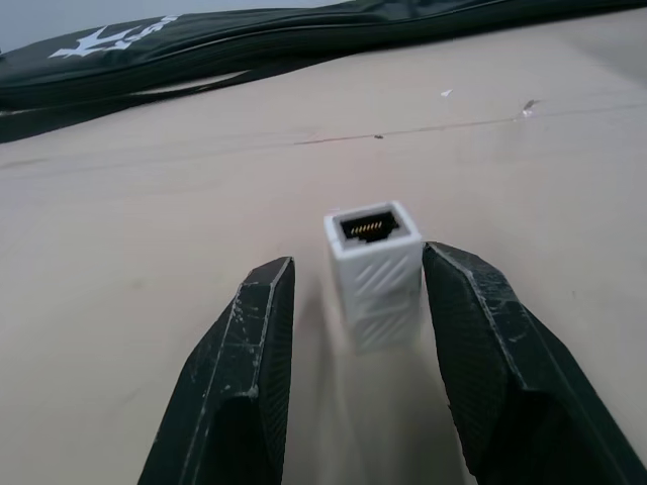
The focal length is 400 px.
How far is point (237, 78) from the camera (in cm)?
32.2
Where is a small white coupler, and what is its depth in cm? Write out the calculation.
Location: (373, 273)
Edge pixels: (337, 285), (420, 267)
Apparent size = sqrt((420 - 337)^2 + (285 - 267)^2) = 85 px
Physical size ≈ 2.2 cm
Depth = focal length * physical size / apparent size = 400 * 2.2 / 85 = 10.4 cm
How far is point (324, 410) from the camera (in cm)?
8.5
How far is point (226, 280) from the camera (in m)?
0.119
